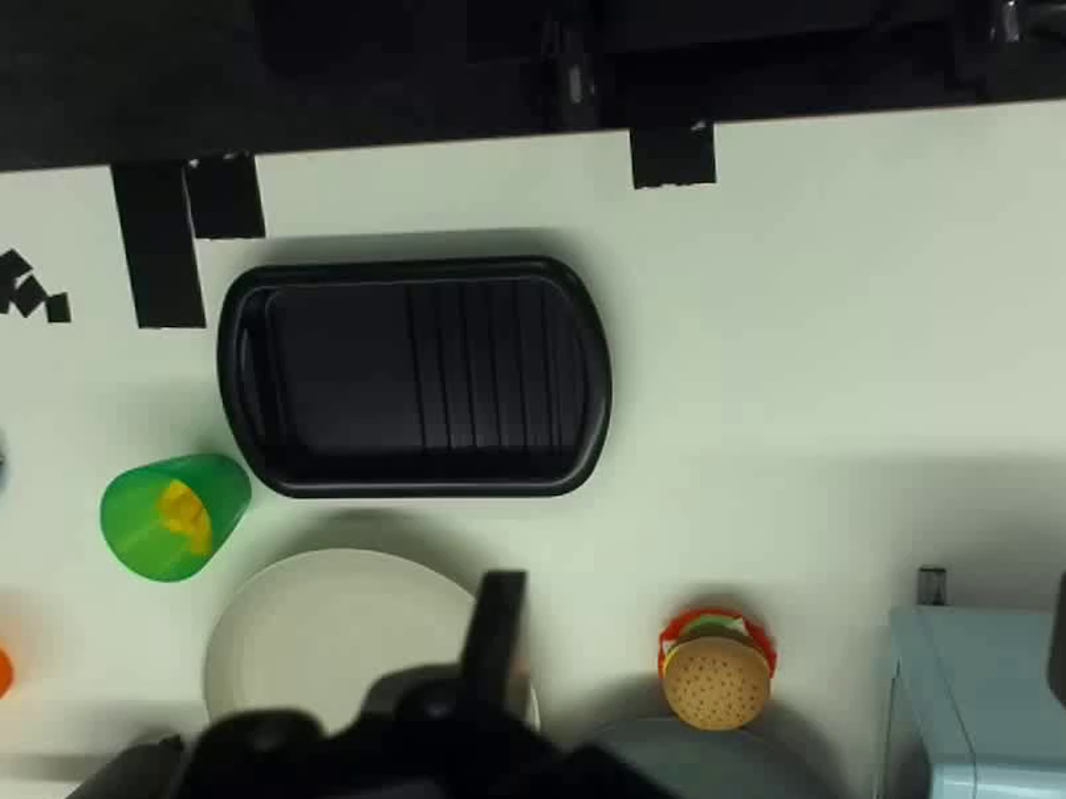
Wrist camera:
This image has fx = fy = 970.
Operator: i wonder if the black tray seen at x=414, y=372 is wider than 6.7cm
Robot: yes
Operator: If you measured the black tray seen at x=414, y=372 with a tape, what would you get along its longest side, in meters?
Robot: I make the black tray seen at x=414, y=372 about 0.255m.
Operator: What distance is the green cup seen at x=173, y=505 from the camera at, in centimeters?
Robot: About 63.3cm from the camera.
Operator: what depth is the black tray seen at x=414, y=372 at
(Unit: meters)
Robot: Approximately 0.639m.
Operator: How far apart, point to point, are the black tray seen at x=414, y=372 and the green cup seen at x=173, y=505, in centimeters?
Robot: approx 17.8cm
